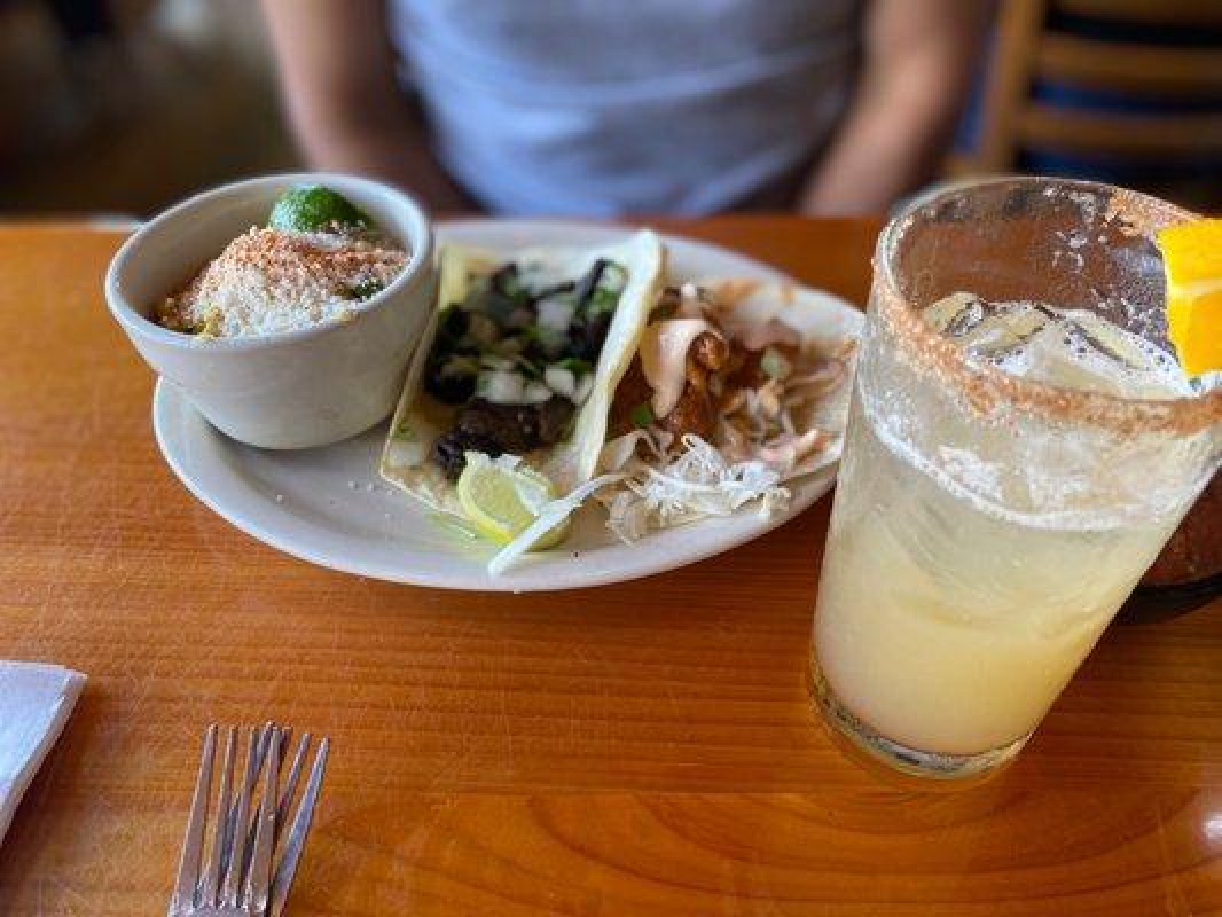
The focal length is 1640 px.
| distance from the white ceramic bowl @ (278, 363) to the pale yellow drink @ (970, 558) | 23.2 centimetres |
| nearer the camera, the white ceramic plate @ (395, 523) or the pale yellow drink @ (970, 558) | the pale yellow drink |
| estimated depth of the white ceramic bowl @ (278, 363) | 53.6 centimetres |
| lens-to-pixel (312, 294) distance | 55.0 centimetres |
